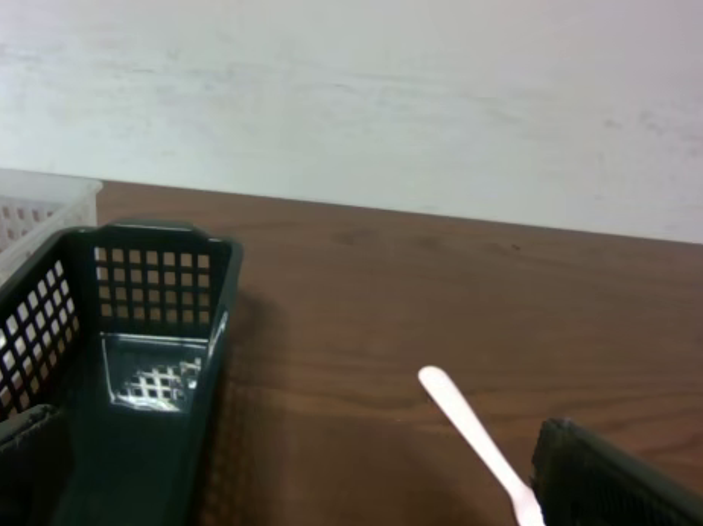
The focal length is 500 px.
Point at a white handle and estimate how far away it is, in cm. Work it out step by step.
Location: (432, 377)
Opposite edges: (425, 368), (524, 494)
Apparent span = √((524 - 425)² + (494 - 368)²) = 160 px
Physical span ≈ 10.5 cm
Distance = focal length · physical span / apparent span = 500 · 10.5 / 160 = 32.8 cm
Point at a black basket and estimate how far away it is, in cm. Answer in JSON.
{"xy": [95, 336], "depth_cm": 37.5}
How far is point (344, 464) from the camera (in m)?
0.292
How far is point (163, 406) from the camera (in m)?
0.323
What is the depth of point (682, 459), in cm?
31.0
